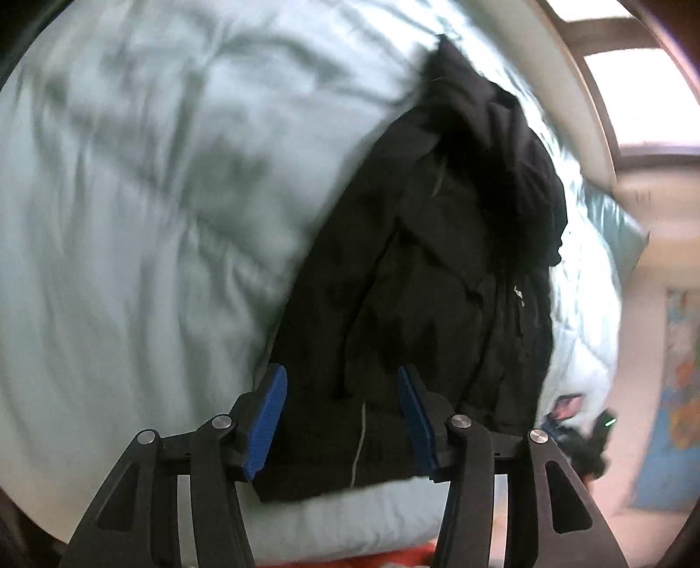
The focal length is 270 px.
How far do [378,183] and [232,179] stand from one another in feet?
0.36

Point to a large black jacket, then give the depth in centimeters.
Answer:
[438, 280], 23.7 centimeters

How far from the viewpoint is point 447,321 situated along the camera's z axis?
0.24 meters

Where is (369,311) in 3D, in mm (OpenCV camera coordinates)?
(17, 10, 194)

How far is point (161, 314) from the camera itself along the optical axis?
132 mm

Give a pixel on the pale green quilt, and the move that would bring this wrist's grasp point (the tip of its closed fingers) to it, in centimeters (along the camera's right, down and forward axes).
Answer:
(131, 219), offset (-12.9, -8.3, -0.9)

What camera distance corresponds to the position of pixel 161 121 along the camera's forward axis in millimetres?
122

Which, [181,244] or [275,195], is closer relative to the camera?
[181,244]

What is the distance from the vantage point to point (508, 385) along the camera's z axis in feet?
1.14

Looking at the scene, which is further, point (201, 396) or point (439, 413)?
point (201, 396)

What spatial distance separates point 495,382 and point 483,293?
5.22 inches

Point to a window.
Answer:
(635,88)

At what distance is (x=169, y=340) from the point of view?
0.437 feet

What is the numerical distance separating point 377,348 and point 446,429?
128mm

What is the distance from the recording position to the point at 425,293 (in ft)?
0.74

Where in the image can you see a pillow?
[621, 236]

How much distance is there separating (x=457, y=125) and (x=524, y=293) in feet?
1.00

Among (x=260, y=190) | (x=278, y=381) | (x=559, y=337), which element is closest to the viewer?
(x=278, y=381)

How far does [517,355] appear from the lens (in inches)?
14.33

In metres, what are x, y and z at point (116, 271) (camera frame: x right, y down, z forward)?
(-0.133, -0.015, 0.116)

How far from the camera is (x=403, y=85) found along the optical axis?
239mm
